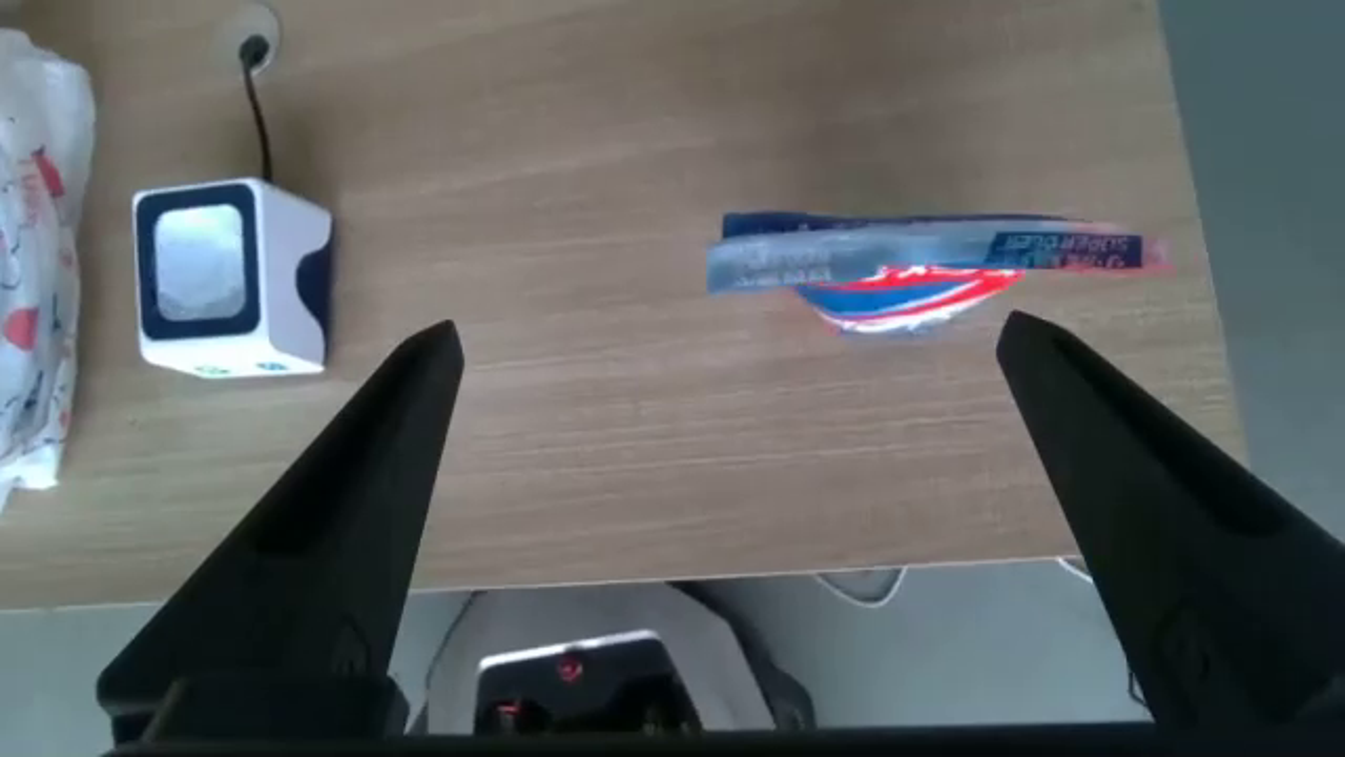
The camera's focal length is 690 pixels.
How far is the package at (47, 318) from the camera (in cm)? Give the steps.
Physical span ≈ 32.6 cm
Edge pixels: (47, 51), (47, 486)
Span in the image = 486 - 51 = 435 px
Depth = focal length × physical span / span in the image = 690 × 32.6 / 435 = 51.7 cm
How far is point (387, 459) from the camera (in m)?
0.092
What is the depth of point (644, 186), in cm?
43.7
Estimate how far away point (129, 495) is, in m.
0.473
